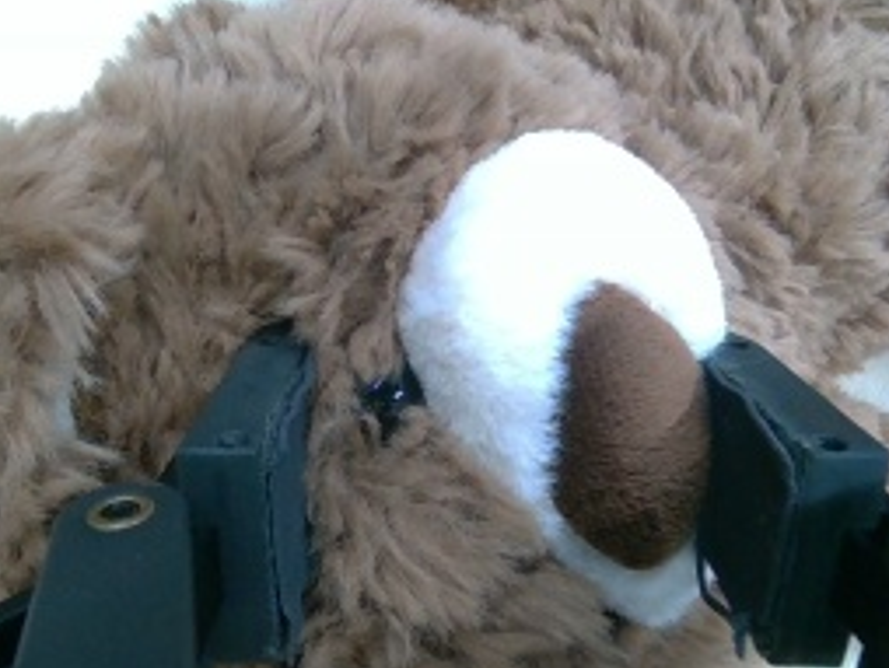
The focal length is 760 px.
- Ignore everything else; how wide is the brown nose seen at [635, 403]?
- 1.9 centimetres
